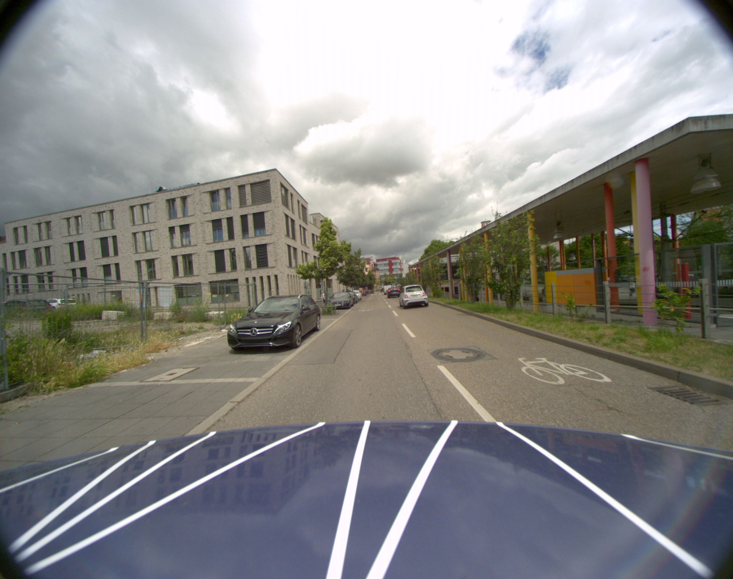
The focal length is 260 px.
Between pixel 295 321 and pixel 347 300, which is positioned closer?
pixel 295 321

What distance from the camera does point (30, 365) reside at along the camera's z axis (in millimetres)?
4423

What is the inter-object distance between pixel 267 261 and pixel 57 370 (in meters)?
23.5

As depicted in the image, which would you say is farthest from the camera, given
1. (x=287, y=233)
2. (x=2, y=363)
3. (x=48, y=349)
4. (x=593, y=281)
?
(x=287, y=233)

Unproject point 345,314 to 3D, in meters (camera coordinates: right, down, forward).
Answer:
(-1.53, 1.47, 17.31)

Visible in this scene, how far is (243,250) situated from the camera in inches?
1090

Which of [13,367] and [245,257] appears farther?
[245,257]

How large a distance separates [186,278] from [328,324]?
25560mm

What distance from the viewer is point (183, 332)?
36.4 ft

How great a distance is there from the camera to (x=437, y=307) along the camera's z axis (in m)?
16.4

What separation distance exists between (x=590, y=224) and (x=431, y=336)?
62.0ft

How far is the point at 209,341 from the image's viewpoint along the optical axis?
923 cm

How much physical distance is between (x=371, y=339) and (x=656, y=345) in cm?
650

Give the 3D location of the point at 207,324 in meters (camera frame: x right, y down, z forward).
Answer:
(-8.34, 1.66, 13.40)

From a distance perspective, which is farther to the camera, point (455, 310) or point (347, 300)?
point (347, 300)

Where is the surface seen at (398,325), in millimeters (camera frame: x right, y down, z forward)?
(1337, 1429, 11217)

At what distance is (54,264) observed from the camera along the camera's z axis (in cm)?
3438

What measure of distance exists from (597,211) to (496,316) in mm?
10039

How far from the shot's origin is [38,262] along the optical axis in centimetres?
3514

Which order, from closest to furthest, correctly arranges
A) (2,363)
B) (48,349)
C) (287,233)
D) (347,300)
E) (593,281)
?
(2,363) → (48,349) → (593,281) → (347,300) → (287,233)

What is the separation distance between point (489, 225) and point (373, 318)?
1092 centimetres

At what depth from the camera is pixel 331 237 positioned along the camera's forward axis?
15.9m

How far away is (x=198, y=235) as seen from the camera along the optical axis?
28.9 meters
